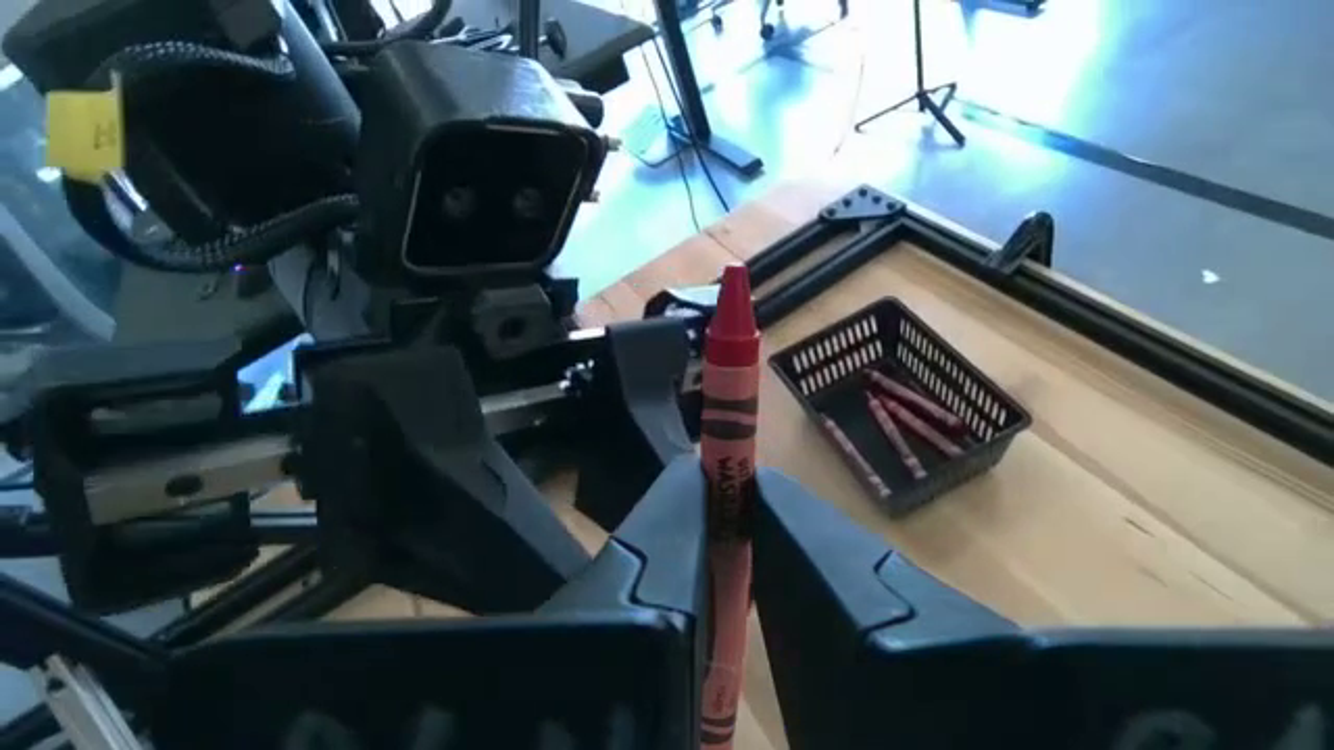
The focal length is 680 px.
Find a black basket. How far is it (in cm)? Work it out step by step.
Pixel: (882, 340)
Opposite edges: (840, 321), (970, 477)
Size in the image = √((970 - 840)² + (477 - 321)²) = 203 px
True size ≈ 15.1 cm
Depth = focal length × true size / size in the image = 680 × 15.1 / 203 = 50.6 cm
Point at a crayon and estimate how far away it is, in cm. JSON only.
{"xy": [730, 419], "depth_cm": 9.8}
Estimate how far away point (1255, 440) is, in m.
0.421
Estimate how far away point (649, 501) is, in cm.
8.7
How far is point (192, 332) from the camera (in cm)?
78.7
